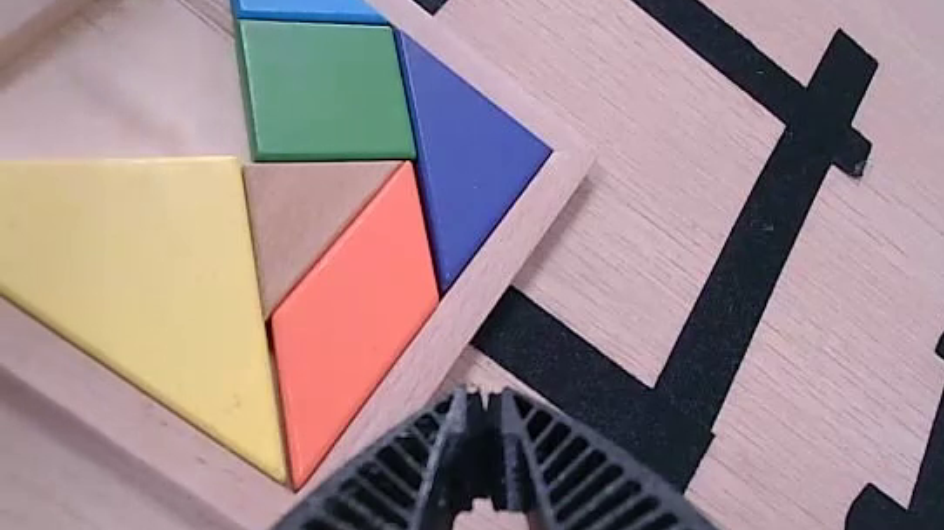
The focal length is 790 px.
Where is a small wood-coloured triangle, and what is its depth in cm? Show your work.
Location: (314, 217)
Edges: (248, 166), (333, 241)
Apparent size = √((333 - 248)² + (241 - 166)²) = 113 px
Physical size ≈ 2.4 cm
Distance from the camera = focal length · physical size / apparent size = 790 · 2.4 / 113 = 16.8 cm
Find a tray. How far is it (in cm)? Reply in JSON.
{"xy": [525, 236], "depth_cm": 18.9}
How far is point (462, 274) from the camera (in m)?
0.18
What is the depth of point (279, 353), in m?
0.16
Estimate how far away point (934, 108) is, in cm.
27.6
